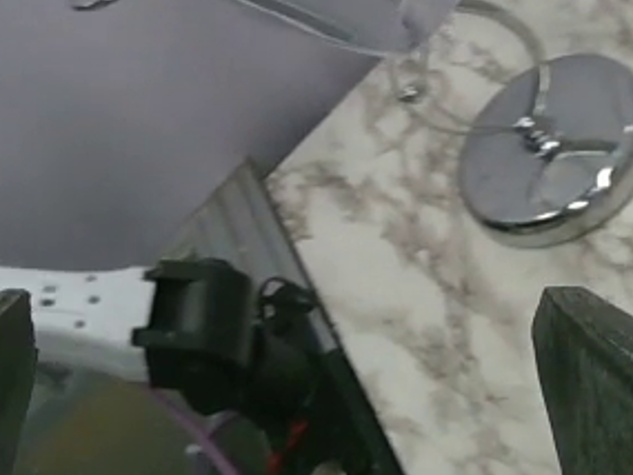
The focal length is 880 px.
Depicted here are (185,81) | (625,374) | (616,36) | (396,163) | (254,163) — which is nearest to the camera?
(625,374)

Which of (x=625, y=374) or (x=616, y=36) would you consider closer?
(x=625, y=374)

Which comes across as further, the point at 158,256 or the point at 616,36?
the point at 158,256

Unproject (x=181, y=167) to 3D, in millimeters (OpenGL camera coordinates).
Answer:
(-133, 70, -862)

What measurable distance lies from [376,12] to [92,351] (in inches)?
15.41

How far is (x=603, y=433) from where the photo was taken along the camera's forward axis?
11.6 cm

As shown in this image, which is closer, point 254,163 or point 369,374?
point 369,374

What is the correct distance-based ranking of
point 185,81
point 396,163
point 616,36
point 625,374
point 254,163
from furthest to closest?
point 254,163
point 185,81
point 396,163
point 616,36
point 625,374

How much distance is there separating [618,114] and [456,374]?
0.648 ft

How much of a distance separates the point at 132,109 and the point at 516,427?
0.47 m

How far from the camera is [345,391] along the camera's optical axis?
2.062 ft

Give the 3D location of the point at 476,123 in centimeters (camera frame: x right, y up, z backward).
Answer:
(11.8, 8.5, -64.1)

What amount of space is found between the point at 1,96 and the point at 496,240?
44.9cm

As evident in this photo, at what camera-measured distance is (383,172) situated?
72.3 cm

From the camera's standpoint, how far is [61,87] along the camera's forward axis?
776mm

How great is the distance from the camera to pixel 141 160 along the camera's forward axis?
33.23 inches

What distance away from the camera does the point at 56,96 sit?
779mm

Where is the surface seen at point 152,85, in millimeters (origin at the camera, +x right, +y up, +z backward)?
(-151, 141, -802)

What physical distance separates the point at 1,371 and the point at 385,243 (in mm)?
556

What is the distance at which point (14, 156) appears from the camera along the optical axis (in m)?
0.80

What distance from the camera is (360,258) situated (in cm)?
68.8

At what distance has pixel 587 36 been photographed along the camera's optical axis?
0.63 meters

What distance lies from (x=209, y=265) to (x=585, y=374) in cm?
47.8
